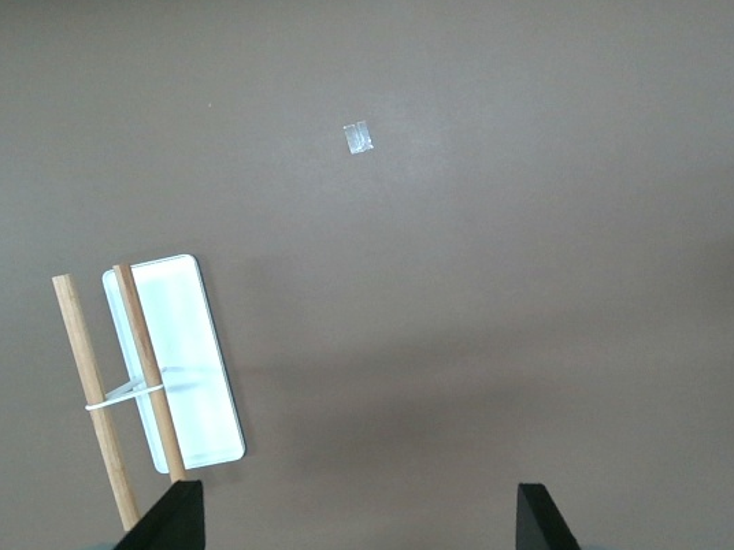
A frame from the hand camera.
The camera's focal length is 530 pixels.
How far from the camera would you say point <467, 178> is in cm? Answer in a sentence. I'd estimate 55.9 cm.
What's the z-distance of point <497, 3> from the camera in cm? Answer in a sentence. The camera is 54.1 cm from point <497, 3>.
How far into the scene is point <49, 99>, counting from the camera in cm? Tell me briefly. Maybe 58.5 cm.
Need depth of point <326, 509> from the camera. Use cm. Tell me briefly. About 60.6 cm.
